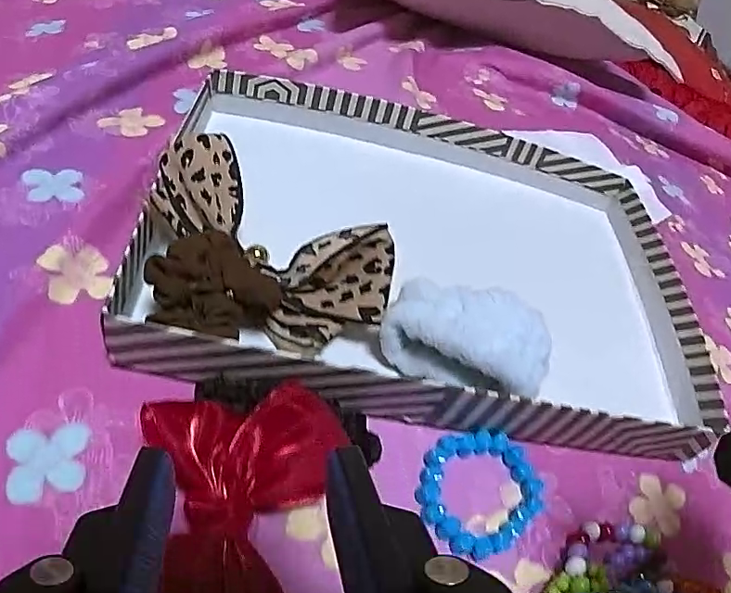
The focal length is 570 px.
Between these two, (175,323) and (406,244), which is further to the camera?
(406,244)

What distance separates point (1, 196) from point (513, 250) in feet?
1.056

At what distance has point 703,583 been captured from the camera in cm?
22.9

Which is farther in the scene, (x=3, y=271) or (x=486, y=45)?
(x=486, y=45)

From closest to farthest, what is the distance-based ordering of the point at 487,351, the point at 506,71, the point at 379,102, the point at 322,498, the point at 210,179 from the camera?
the point at 322,498 < the point at 487,351 < the point at 210,179 < the point at 379,102 < the point at 506,71

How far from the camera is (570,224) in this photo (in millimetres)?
411

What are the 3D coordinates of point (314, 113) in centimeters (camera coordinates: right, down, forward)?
(-3.3, -12.9, 38.6)

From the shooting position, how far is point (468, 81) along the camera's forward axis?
544mm

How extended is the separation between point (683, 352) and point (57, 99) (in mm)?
444

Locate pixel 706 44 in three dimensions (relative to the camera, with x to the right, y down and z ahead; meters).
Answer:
(0.770, -0.537, 0.995)

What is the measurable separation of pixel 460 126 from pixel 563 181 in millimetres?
96

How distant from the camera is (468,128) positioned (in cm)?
39.4

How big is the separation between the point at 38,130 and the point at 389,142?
243mm

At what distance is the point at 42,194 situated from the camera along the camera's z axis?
29.5 centimetres

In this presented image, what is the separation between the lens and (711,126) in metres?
0.711

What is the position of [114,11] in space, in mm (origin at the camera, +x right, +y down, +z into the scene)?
(-238, -293, 482)

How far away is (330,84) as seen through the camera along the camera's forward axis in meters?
0.454

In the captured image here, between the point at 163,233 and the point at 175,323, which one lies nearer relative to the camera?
the point at 175,323

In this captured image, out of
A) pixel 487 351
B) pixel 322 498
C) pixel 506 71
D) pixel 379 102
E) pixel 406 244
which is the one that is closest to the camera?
pixel 322 498

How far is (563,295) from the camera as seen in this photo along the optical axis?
0.354 meters

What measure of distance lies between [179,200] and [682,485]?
1.051 ft

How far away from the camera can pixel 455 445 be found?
0.253 metres

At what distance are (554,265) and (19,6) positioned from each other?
1.841 feet
